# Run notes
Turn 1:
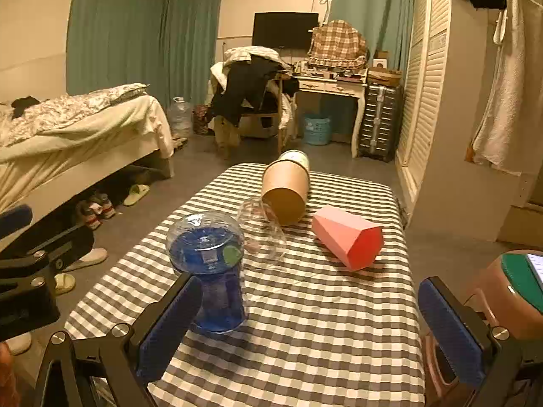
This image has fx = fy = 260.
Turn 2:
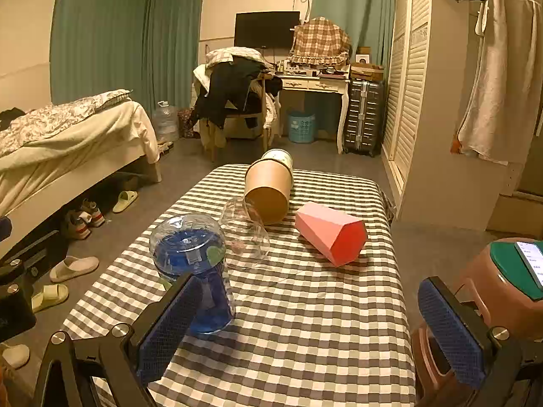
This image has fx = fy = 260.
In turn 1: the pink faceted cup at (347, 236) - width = 6.2 cm
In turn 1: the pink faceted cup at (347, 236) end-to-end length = 10.8 cm
